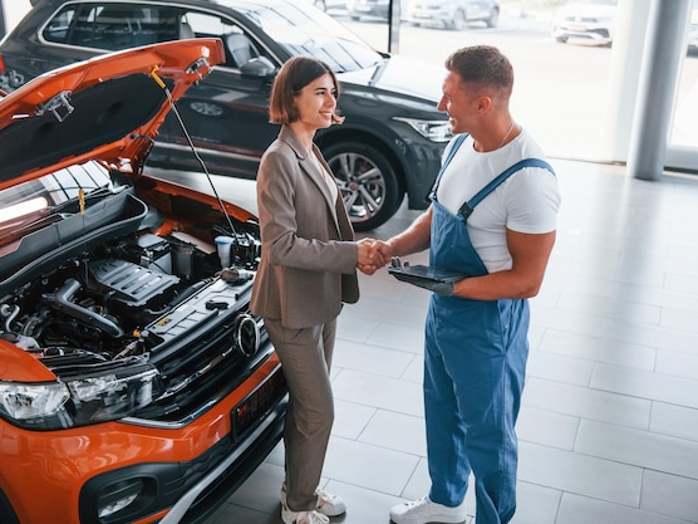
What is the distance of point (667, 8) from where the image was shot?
22.9 feet

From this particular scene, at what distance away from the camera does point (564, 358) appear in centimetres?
423

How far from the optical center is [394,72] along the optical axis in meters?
6.25

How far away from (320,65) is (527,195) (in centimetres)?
76

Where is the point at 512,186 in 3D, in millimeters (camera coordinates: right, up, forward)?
(466, 214, 2359)

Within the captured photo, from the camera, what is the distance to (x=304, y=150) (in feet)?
8.45

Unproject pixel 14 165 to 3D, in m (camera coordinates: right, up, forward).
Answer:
(-1.08, 0.31, 2.64)

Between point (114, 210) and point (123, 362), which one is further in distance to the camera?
point (114, 210)

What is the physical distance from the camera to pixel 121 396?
2.32 m

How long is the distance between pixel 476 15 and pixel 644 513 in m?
8.67

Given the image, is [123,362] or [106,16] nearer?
[123,362]

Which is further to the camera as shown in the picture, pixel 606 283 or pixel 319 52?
pixel 319 52

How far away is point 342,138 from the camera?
19.4 ft

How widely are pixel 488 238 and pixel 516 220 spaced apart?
0.13 metres

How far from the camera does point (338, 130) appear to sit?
589 cm

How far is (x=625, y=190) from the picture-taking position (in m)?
7.17

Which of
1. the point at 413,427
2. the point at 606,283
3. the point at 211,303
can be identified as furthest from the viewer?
the point at 606,283

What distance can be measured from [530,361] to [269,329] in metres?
1.95

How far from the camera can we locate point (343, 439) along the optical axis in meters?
3.45

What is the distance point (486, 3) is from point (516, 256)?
884cm

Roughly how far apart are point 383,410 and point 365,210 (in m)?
2.54

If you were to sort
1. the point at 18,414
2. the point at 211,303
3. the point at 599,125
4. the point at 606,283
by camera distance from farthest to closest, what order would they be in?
1. the point at 599,125
2. the point at 606,283
3. the point at 211,303
4. the point at 18,414

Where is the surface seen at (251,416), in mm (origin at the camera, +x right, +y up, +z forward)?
(-312, -495, 2644)
